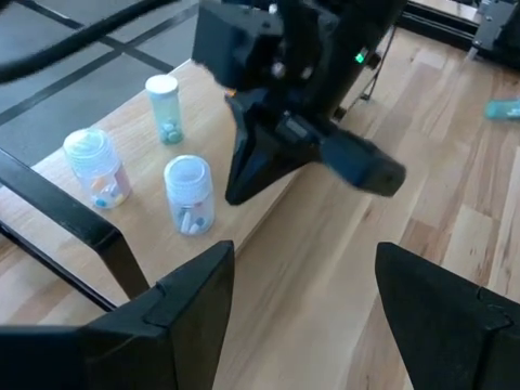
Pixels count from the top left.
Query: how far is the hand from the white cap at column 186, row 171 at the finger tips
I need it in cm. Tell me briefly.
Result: Approximately 15.0 centimeters.
